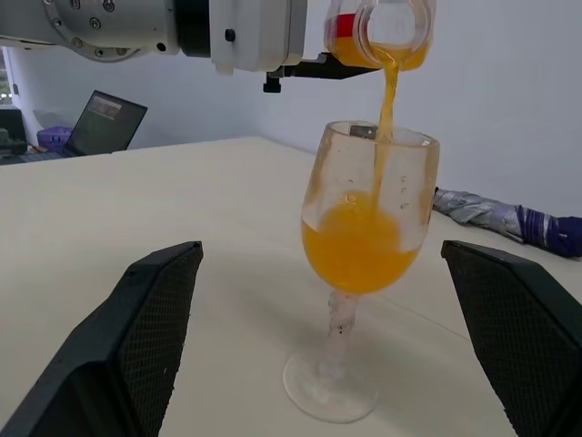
the drink near x=388, y=86–the spot at pixel x=284, y=411 distance - 204 mm
est. distance the spot at pixel x=103, y=305 to the spot at pixel x=350, y=308 - 183 mm
camera range to the drink near x=388, y=86 - 198 mm
the spot at pixel x=536, y=207 depth (from camera) - 555 mm
distance from the spot at pixel x=550, y=280 to the spot at pixel x=536, y=207 - 593 mm
measured distance the spot at pixel x=298, y=313 to the spot at pixel x=322, y=270 - 111 mm
depth of the spot at pixel x=550, y=280 - 71 mm
more distant of the spot at pixel x=350, y=308 / the spot at pixel x=298, y=313 - the spot at pixel x=298, y=313
